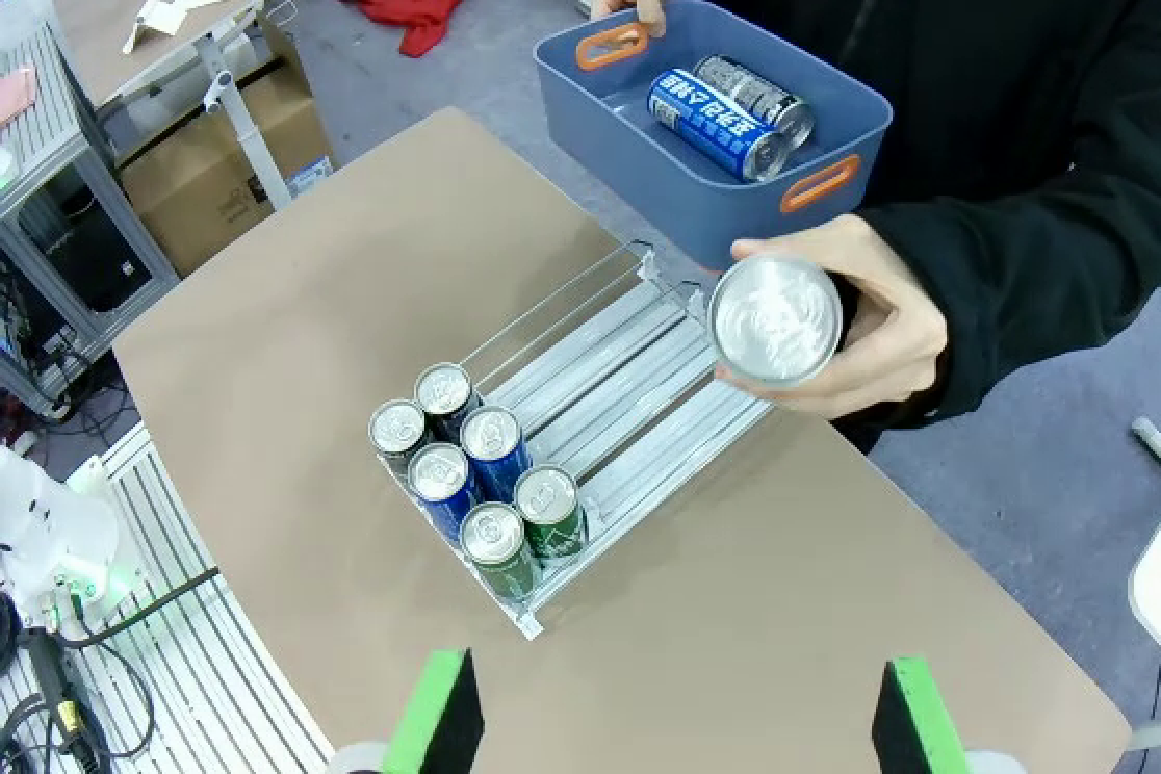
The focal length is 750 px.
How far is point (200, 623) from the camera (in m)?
0.797
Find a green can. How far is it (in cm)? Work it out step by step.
Location: (548, 502)
Opposite edges: (525, 519), (580, 505)
Span in the image = sqrt((580 - 525)**2 + (519 - 505)**2) = 57 px
Real span ~ 4.5 cm
Distance from the camera = focal length * real span / span in the image = 750 * 4.5 / 57 = 59.2 cm
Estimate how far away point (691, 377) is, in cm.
79.8
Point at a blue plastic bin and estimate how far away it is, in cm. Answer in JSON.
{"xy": [604, 65], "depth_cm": 62.3}
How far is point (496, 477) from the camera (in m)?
0.633
